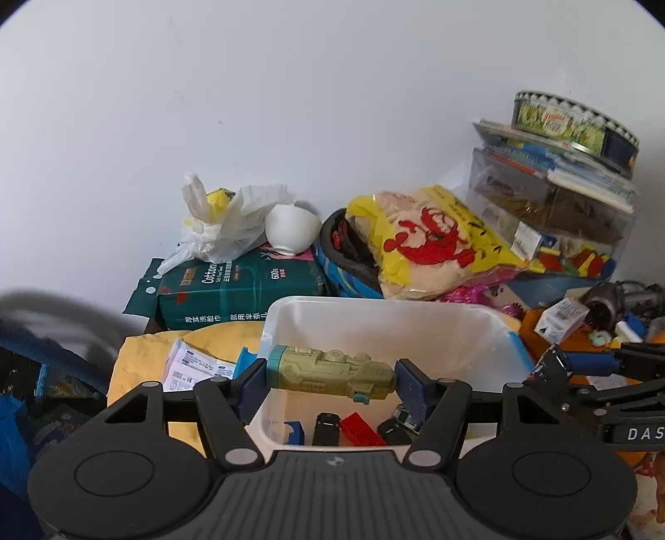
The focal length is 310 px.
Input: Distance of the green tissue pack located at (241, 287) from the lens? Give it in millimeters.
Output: 453 mm
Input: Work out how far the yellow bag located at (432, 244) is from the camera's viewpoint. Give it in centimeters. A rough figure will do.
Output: 41 cm
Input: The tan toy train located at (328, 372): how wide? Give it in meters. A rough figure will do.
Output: 0.02 m
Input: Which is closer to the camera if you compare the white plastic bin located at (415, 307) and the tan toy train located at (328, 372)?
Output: the tan toy train
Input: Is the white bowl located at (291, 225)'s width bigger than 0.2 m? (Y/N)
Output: N
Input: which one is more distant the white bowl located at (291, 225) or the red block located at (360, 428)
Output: the white bowl
